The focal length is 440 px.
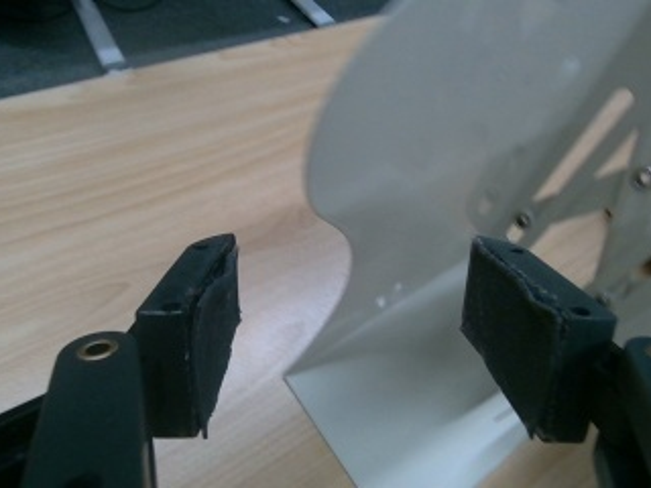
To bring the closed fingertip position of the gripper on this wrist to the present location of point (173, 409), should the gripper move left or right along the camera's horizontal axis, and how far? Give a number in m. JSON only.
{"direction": "left", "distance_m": 0.029}

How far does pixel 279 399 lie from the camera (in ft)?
0.652

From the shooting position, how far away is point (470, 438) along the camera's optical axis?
20.1 cm

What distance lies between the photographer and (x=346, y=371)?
0.211 metres

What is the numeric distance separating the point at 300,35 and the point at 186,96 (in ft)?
0.412

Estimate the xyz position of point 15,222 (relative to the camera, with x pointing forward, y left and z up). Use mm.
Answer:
(232, 169, 12)

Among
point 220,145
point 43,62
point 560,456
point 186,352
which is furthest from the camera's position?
point 43,62

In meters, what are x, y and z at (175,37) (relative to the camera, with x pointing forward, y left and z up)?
(1.440, 0.496, 0.684)

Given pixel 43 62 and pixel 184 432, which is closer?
pixel 184 432

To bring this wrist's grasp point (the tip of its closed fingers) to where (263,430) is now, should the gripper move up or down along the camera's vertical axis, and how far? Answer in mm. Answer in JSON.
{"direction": "down", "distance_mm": 73}

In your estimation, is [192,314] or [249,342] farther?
[249,342]

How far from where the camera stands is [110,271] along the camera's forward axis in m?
0.224

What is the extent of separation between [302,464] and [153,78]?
0.279 metres

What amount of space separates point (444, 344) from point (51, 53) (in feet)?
5.074

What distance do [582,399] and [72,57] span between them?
1601mm

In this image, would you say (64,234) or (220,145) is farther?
(220,145)

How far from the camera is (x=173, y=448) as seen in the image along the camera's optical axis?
18.1 cm

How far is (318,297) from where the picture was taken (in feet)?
0.761

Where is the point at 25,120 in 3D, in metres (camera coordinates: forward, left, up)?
(0.277, 0.194, 0.080)

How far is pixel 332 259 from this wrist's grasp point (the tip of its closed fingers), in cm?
13.4

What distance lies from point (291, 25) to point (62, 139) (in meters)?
1.491

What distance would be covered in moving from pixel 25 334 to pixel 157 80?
202 mm

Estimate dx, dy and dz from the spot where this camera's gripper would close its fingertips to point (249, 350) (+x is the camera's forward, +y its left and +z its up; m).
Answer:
(0.096, 0.042, -0.043)

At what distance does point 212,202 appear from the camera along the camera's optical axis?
0.259 metres

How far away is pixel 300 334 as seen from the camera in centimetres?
21.9

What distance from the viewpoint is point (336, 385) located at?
0.677 feet

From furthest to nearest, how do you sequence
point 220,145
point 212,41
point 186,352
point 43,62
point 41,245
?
point 212,41 > point 43,62 > point 220,145 > point 41,245 > point 186,352
